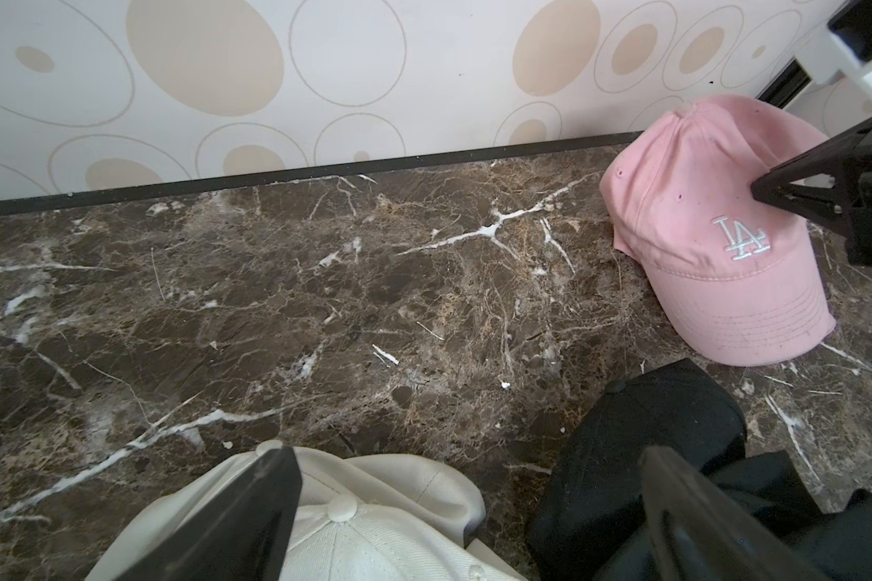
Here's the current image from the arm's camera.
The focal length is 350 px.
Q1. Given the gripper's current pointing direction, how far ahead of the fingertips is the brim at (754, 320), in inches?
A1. 7.6 inches

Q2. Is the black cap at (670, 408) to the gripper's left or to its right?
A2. right

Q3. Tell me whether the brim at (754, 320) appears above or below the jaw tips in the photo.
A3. above

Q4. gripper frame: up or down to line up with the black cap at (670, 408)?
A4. down

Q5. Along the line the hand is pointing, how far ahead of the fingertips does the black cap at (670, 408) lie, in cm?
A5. 11.3 centimeters

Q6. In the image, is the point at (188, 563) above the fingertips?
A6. no

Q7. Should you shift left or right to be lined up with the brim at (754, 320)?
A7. right

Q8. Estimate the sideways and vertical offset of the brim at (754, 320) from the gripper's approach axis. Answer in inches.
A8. right 9.9 inches, down 3.7 inches

